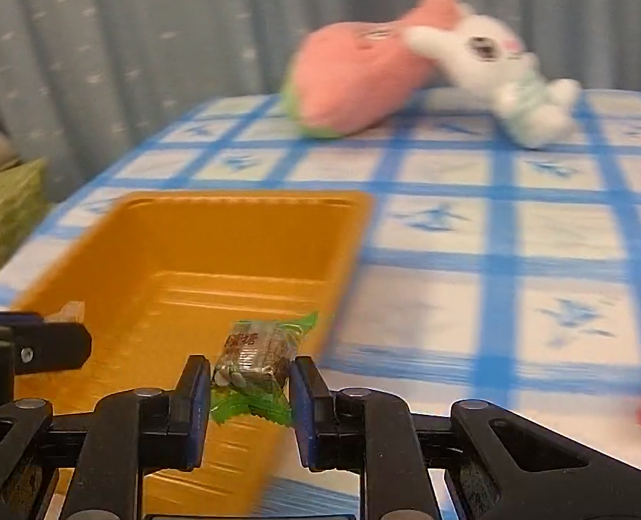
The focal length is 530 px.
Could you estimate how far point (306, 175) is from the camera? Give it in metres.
0.570
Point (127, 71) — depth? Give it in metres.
0.954
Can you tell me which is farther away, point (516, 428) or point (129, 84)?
point (129, 84)
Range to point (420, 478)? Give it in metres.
0.070
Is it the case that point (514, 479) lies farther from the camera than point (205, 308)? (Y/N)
N.
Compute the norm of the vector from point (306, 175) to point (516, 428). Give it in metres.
0.503
